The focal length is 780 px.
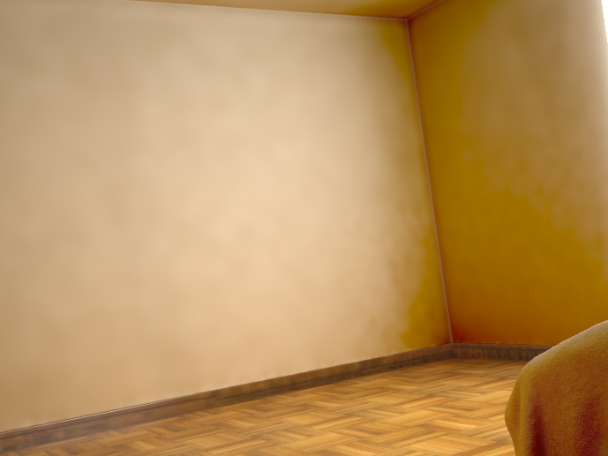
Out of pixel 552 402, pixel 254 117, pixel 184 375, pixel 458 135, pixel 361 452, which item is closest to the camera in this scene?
pixel 552 402

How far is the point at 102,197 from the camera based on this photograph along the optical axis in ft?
14.5

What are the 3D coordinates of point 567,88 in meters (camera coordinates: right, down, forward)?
(1.53, -0.81, 4.53)

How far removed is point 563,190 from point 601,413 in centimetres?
267

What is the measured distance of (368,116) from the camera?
17.9 feet

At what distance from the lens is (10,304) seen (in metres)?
4.11

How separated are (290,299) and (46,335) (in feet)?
4.99

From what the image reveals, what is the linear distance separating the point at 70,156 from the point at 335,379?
217cm

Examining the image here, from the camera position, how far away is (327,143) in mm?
5243

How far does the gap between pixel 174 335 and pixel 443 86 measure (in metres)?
2.53

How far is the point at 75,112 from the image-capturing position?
173 inches

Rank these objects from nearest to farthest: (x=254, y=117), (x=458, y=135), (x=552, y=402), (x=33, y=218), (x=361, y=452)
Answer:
(x=552, y=402) < (x=361, y=452) < (x=33, y=218) < (x=254, y=117) < (x=458, y=135)

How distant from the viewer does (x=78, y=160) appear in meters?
4.37

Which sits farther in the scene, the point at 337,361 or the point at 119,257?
the point at 337,361

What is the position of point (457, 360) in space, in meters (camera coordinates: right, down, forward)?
(1.04, 0.90, 5.37)

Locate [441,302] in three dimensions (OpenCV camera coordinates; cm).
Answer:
(98, 52, 558)

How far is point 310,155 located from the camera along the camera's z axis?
203 inches

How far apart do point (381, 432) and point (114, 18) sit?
284 cm

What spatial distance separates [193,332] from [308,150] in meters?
1.43

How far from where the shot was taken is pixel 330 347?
5.08 meters

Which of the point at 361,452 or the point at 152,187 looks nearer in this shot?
the point at 361,452

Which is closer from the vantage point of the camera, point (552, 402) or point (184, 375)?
point (552, 402)

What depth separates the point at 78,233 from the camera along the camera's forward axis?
4332 mm
